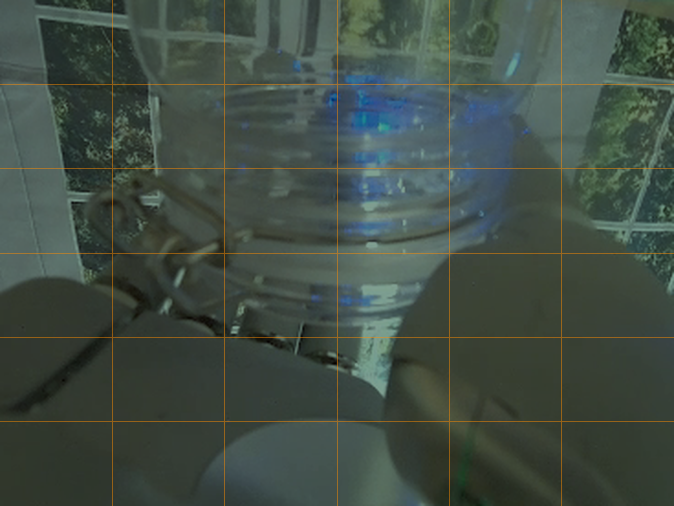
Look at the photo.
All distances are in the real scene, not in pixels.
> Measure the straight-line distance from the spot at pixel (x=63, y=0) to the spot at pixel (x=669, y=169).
852 millimetres
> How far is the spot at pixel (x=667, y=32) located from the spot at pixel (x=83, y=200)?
808 millimetres
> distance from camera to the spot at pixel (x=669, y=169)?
651 millimetres
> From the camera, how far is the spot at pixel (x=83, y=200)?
525 millimetres
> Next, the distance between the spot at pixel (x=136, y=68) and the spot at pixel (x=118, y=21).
47 millimetres
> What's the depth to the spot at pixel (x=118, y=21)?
446 millimetres
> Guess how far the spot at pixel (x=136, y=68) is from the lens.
470 millimetres
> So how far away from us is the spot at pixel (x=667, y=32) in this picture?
563 millimetres
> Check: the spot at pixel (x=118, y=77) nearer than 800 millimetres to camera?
yes
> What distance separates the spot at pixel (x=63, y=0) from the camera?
430 millimetres
